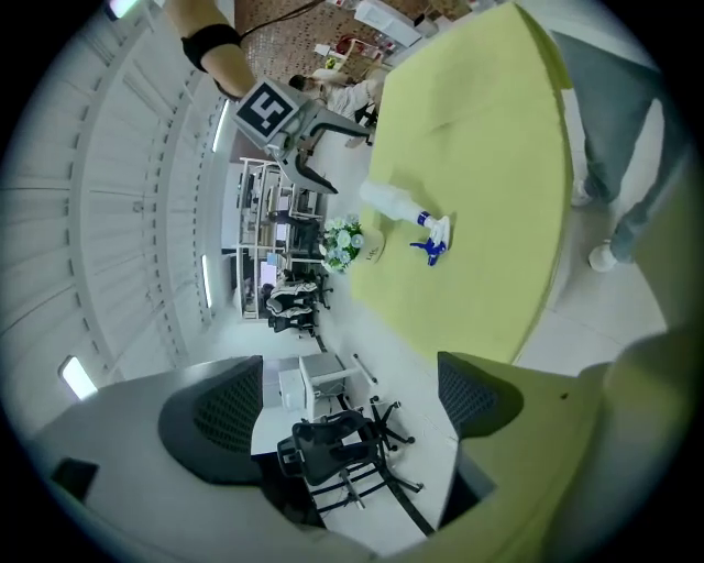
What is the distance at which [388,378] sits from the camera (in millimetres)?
1511

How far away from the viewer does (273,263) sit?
10.729ft

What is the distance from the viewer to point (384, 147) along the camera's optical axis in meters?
0.484

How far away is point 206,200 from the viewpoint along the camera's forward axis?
9.089 feet

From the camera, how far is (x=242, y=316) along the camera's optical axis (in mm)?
3667

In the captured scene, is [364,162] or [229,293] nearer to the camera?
[364,162]

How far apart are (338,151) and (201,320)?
15.987 ft

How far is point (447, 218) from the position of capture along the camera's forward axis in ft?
0.969

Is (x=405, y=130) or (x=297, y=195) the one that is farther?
(x=297, y=195)

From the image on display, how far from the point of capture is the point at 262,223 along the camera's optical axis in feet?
10.989

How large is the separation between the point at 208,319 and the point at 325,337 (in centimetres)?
298.4

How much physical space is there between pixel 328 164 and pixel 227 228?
4.238 meters

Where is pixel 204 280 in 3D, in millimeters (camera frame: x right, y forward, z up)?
(-3070, 2728, -60)

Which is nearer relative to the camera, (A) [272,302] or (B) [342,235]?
(B) [342,235]

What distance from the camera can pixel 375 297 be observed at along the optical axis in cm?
54.4

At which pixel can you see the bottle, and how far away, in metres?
[399, 207], 0.361 metres

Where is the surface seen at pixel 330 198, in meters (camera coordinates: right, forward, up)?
(-0.468, 3.099, 1.581)

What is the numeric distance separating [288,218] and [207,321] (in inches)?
132.26
